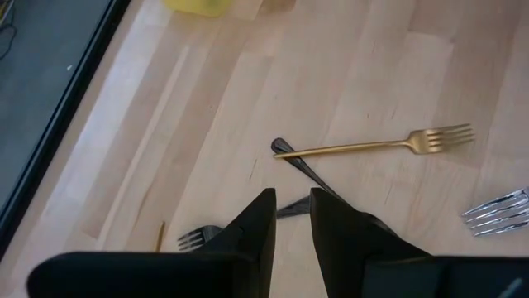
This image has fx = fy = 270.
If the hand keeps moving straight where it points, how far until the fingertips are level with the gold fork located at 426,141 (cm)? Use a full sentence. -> In the gripper's forward direction, the gap from the tips to the gold fork located at 426,141 measures 14.9 cm.
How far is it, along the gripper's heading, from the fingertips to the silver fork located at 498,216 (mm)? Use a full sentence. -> Moving straight along its axis, the tool tip reaches the level of the silver fork located at 498,216 after 89 mm.
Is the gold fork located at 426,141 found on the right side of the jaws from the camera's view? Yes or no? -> Yes
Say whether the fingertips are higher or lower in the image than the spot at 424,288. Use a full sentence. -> The fingertips are higher in the image.
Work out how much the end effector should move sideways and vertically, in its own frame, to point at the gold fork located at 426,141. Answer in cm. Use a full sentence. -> To line the gripper up with the gold fork located at 426,141 in its own frame, it should move 14.4 cm right and 2.2 cm down.
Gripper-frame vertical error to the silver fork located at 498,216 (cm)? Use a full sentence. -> For the arm to point straight at the silver fork located at 498,216, its up/down shift in the tool frame is 6.8 cm down.
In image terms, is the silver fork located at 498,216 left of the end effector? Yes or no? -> No
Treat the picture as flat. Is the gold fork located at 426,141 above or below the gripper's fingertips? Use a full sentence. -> In the picture, the gold fork located at 426,141 is above the gripper's fingertips.
